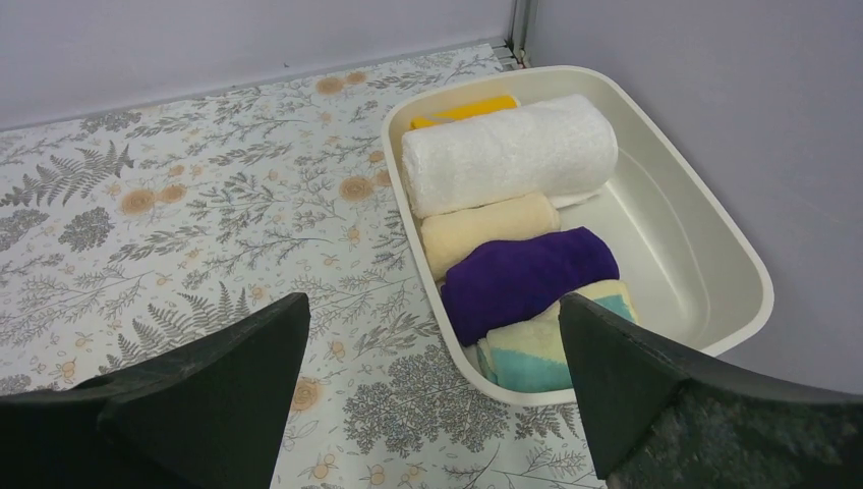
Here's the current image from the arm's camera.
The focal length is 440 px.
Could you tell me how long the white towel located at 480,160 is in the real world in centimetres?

21.2 centimetres

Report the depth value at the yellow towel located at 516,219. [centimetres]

42.3 centimetres

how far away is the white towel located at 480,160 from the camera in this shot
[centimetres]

41.7 centimetres

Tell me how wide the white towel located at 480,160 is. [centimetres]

8.9 centimetres

